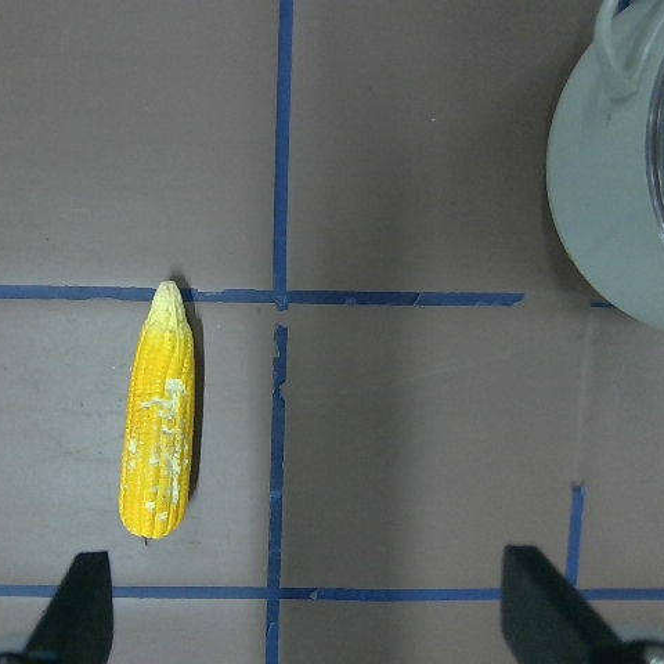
1. Which direction, left or right, aligns the end effector with the corn seen at (158, 428)? Tell me briefly.
It's left for the corn seen at (158, 428).
2. The corn seen at (158, 428) is how far from the camera? Tell me briefly.
Depth: 445mm.
